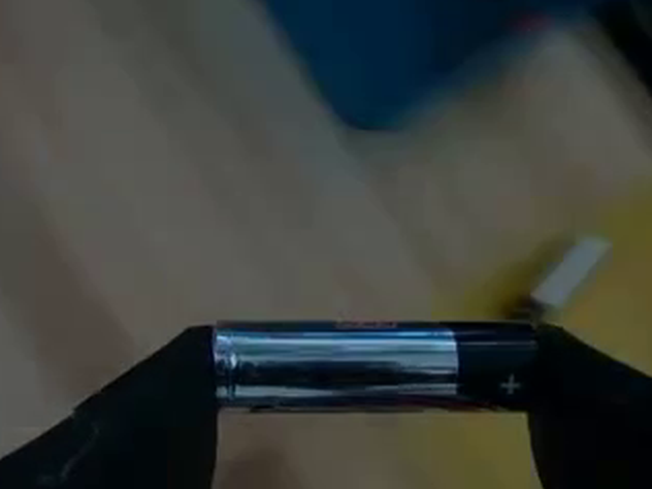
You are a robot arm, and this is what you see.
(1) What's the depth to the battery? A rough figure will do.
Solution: 9 centimetres
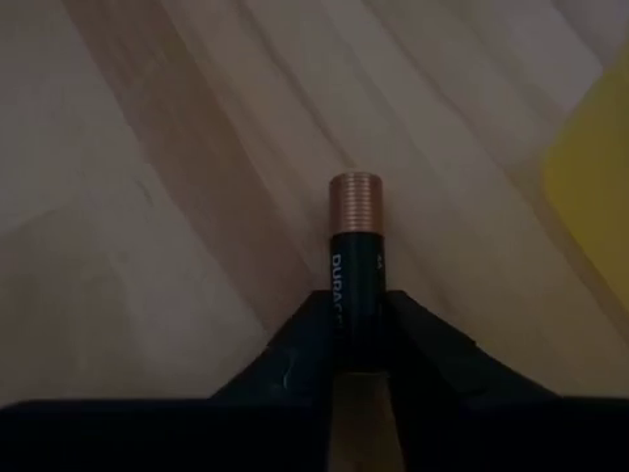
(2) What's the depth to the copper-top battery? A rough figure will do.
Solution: 10 centimetres
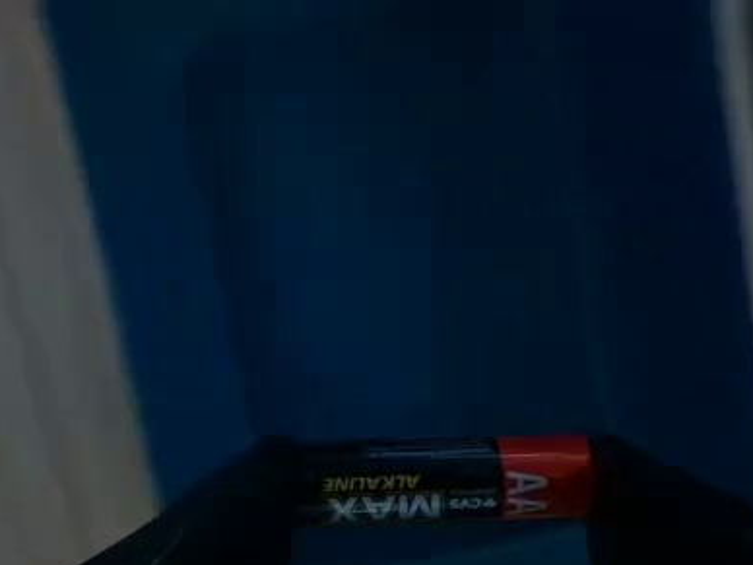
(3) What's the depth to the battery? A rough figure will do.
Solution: 10 centimetres
